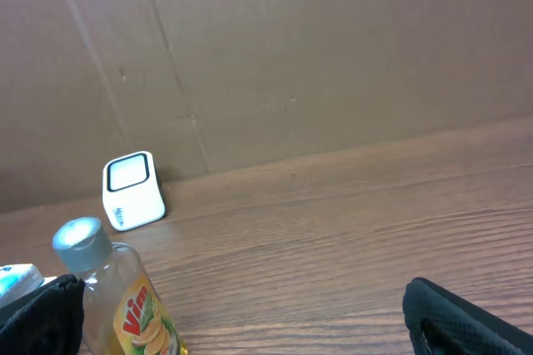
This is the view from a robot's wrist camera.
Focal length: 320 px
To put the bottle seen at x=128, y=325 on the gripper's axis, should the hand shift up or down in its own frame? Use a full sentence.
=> For pointing at the bottle seen at x=128, y=325, the required vertical shift in gripper coordinates is down.
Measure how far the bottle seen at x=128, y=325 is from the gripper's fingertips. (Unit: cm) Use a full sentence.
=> The straight-line distance between the gripper tips and the bottle seen at x=128, y=325 is 16.7 centimeters.
